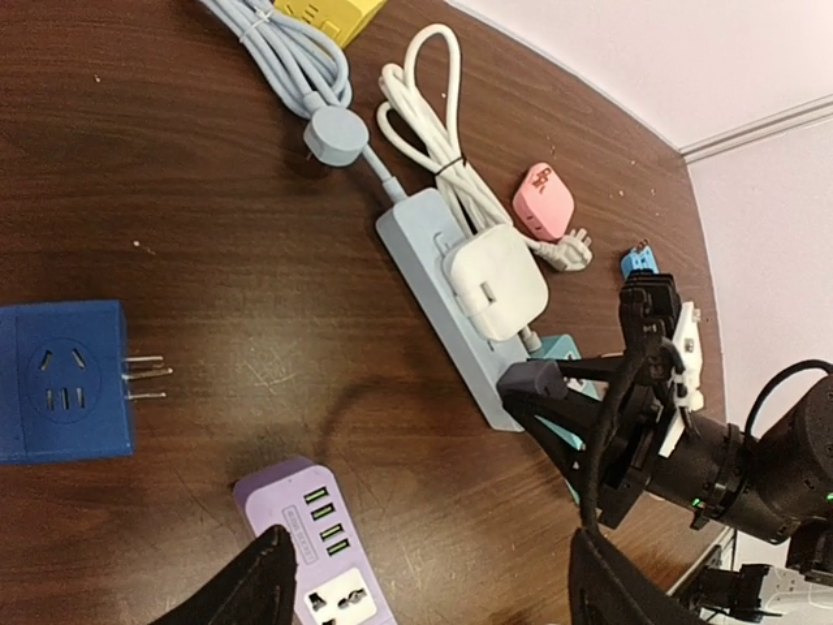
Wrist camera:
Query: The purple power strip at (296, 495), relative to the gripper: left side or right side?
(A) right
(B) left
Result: B
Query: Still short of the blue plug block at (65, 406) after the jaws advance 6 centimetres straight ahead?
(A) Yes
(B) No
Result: B
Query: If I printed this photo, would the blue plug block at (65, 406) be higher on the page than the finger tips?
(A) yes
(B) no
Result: A
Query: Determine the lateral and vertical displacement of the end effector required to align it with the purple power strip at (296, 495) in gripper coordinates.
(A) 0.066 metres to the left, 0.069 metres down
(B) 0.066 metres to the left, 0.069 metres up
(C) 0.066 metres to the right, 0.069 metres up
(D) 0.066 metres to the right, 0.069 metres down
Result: A
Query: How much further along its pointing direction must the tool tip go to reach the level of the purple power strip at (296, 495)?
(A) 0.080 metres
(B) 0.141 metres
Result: A
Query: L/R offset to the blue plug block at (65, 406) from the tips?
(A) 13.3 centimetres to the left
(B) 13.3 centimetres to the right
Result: A
